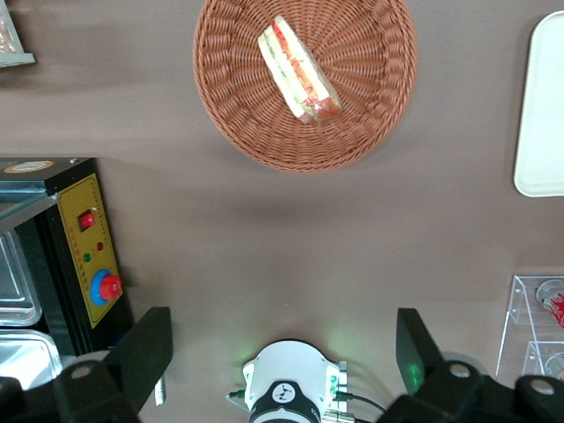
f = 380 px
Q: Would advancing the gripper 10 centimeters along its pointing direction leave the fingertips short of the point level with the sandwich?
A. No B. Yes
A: B
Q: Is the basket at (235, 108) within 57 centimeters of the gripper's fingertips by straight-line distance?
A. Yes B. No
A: A
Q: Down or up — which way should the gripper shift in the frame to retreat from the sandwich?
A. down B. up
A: A
